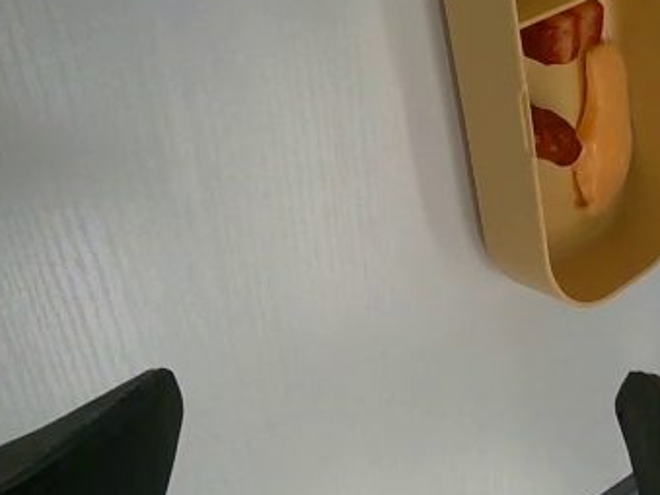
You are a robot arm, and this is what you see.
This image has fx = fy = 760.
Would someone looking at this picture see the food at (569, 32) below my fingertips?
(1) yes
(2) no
2

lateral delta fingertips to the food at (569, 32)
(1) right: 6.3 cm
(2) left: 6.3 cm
1

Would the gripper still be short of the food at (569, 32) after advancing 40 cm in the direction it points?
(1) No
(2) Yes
1

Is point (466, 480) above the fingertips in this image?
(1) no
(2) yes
1

